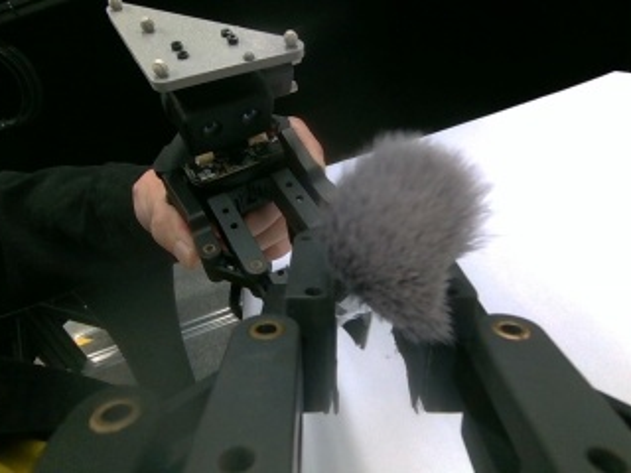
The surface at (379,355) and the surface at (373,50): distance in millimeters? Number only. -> 636
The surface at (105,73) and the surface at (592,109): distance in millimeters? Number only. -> 902
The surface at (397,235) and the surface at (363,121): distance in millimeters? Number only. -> 770
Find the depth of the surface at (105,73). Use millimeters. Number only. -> 915
